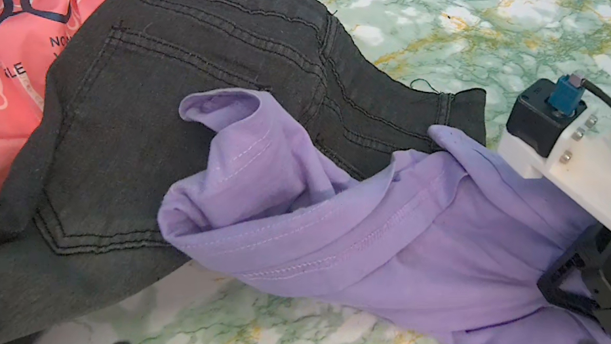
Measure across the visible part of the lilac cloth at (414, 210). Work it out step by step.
Actual size ≈ 12.8 cm
Edges: (358, 307), (461, 132)
Apparent size = √((461 - 358)² + (307 - 132)²) = 203 px
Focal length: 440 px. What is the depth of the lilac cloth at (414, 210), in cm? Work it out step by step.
Depth = focal length × actual size / apparent size = 440 × 12.8 / 203 = 27.7 cm
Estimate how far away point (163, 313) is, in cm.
29.5
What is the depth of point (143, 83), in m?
0.30
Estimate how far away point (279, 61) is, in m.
0.32
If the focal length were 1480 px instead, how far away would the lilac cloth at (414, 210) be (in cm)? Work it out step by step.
Depth = focal length × actual size / apparent size = 1480 × 12.8 / 203 = 93.3 cm
